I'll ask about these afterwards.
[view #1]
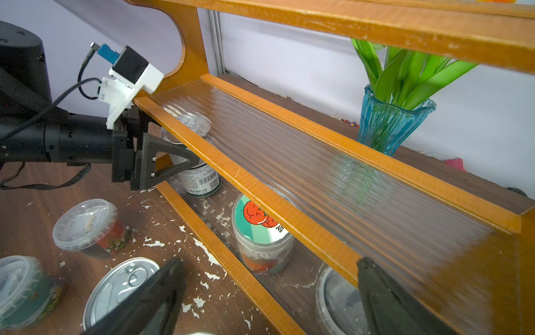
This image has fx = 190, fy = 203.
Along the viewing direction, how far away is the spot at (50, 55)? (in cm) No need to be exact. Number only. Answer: 47
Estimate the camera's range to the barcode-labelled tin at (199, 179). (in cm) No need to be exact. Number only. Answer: 31
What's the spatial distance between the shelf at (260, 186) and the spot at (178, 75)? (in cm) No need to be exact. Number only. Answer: 28
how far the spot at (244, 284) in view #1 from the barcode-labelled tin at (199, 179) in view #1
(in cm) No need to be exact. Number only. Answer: 16
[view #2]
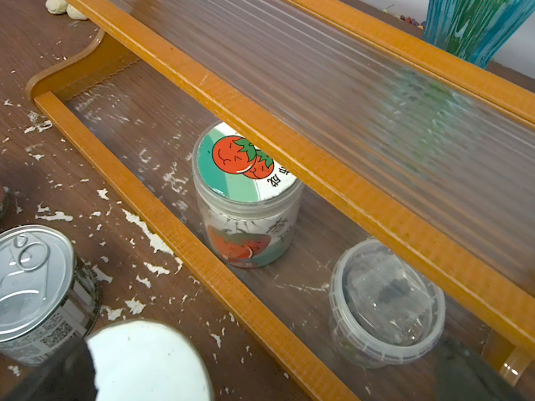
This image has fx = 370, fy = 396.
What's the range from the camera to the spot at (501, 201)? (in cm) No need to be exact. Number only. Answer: 19
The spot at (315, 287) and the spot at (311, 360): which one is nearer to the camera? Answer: spot at (311, 360)
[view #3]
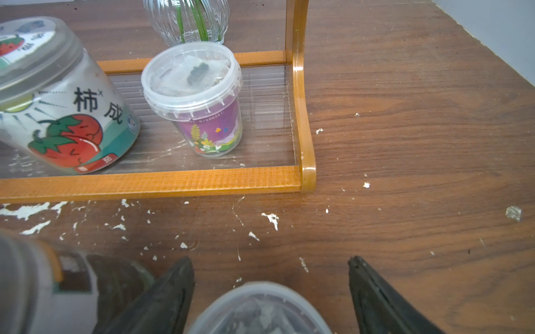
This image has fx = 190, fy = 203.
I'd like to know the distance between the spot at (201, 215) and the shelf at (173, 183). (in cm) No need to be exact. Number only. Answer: 3
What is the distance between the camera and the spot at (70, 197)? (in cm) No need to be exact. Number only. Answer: 15
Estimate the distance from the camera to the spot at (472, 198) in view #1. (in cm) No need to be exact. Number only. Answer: 18
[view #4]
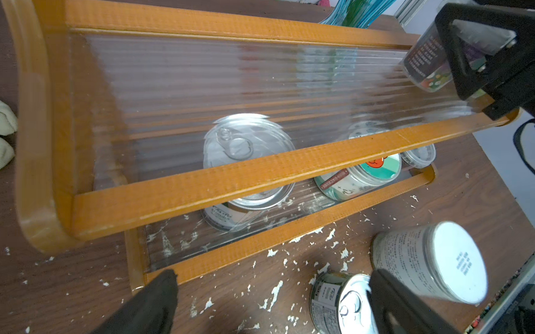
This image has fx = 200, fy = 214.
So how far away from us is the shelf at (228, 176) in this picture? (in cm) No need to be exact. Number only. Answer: 12
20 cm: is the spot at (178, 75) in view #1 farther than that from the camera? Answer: Yes
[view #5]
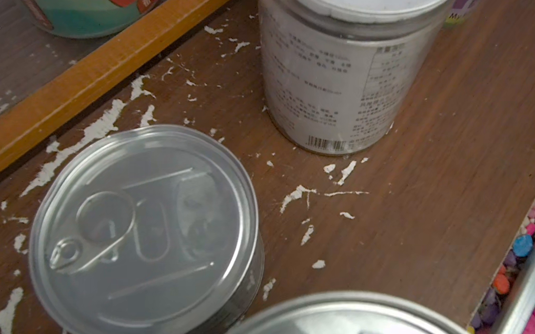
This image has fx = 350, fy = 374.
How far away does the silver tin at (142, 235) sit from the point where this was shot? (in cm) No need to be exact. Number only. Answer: 13
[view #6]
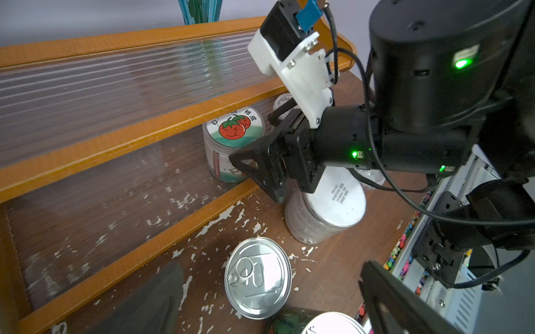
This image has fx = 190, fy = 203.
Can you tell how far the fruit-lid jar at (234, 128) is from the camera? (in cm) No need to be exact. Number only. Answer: 25
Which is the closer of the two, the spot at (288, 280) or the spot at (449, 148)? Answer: spot at (449, 148)
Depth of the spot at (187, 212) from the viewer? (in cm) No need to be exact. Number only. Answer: 28
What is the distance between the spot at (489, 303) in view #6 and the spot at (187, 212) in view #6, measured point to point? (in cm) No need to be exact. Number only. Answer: 51
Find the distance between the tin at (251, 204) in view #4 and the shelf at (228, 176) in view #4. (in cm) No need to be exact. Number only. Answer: 3
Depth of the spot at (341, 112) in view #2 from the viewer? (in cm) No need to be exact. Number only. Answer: 22
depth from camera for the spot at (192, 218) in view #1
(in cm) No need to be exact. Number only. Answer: 31
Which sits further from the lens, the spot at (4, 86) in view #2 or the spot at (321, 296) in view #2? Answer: spot at (4, 86) in view #2
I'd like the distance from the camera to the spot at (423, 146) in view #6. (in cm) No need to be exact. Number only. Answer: 13
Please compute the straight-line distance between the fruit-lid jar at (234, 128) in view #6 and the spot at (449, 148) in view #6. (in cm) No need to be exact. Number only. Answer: 21
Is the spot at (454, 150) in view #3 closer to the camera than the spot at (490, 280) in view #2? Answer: No
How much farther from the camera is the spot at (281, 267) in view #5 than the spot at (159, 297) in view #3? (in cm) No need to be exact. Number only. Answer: 11
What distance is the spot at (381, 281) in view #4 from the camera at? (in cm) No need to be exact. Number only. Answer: 9
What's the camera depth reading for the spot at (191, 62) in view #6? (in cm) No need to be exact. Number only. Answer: 22
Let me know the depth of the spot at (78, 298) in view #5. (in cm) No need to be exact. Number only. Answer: 12
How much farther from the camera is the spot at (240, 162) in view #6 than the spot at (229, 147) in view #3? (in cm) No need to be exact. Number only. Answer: 3
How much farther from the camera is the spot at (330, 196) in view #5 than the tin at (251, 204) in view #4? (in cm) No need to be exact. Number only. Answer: 5
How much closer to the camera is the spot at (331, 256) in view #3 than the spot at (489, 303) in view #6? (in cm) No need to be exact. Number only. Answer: 17
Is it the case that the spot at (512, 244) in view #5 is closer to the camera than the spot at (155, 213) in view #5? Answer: No
